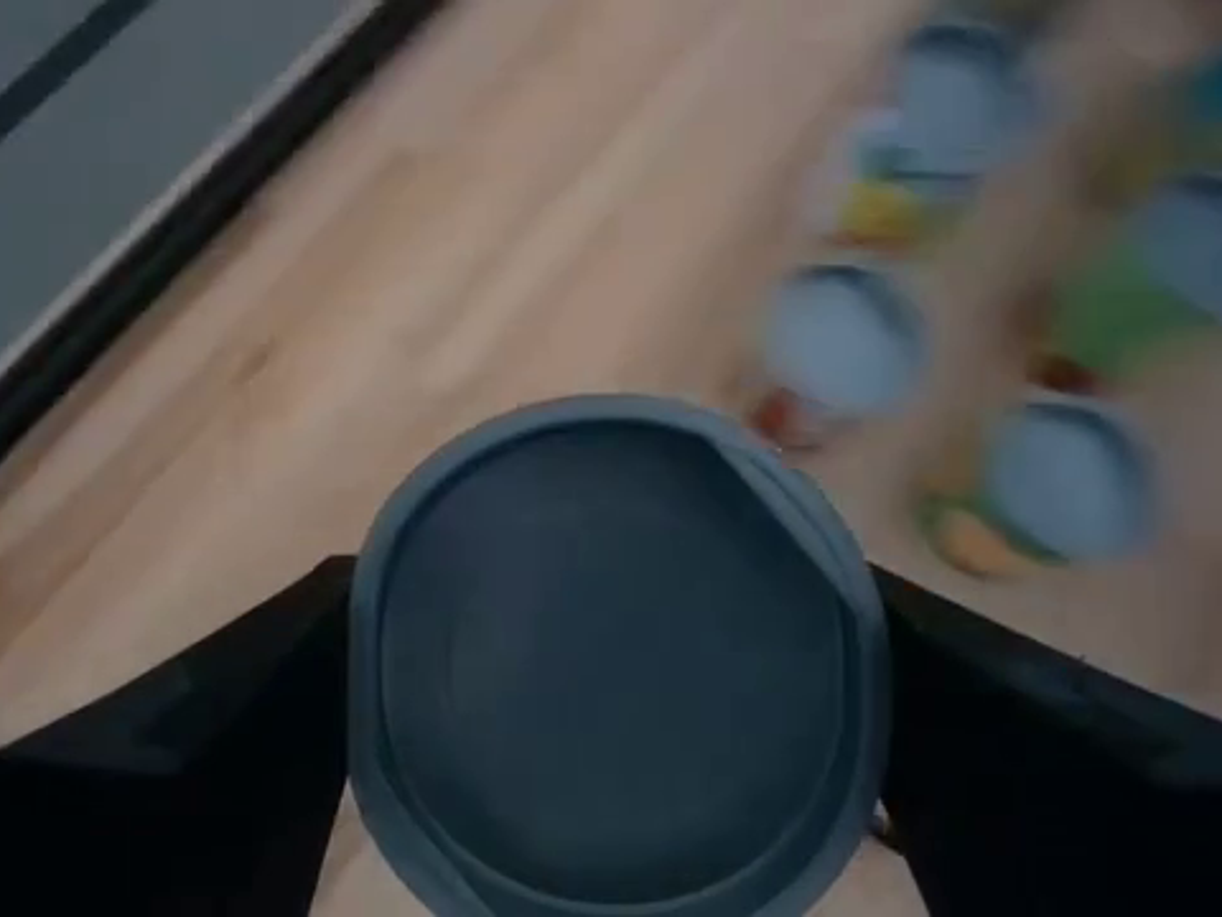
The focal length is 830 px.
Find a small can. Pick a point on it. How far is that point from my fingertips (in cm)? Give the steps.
Where the fingertips would meet: at (619, 611), depth ≈ 11.0 cm
Small can: at (1195, 271), depth ≈ 30.2 cm
Ahead = object depth - fingertip depth = 30.2 - 11.0 = 19.2 cm
Right of the fingertips ≈ 23.1 cm
Down from the fingertips ≈ -9.2 cm
Total distance = √(ahead² + right² + down²) = √(19.2² + 23.1² + (-9.2)²) = 31.4 cm
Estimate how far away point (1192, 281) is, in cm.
30.0
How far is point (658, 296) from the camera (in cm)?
42.3
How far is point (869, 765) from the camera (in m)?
0.09
